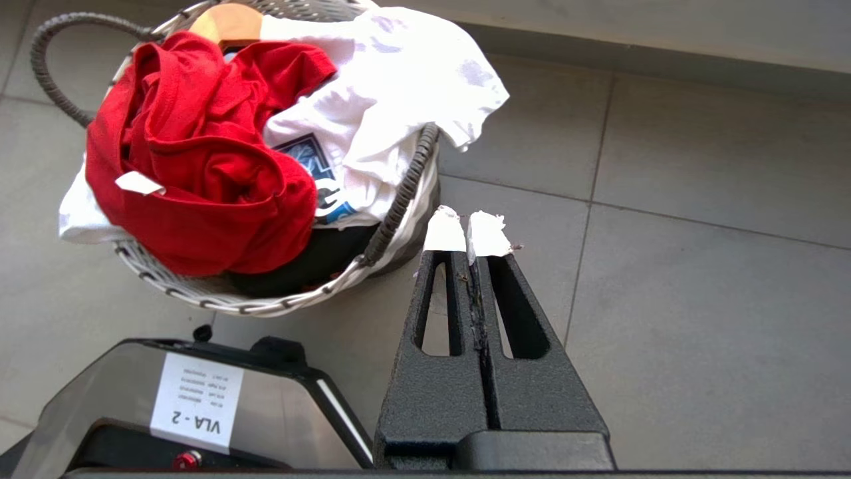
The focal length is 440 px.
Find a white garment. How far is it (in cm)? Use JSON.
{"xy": [415, 78], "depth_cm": 41.0}
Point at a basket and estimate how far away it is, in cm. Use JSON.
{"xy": [208, 293], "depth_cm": 45.5}
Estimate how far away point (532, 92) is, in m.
0.776
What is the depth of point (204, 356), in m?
0.523
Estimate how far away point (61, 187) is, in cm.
89.3
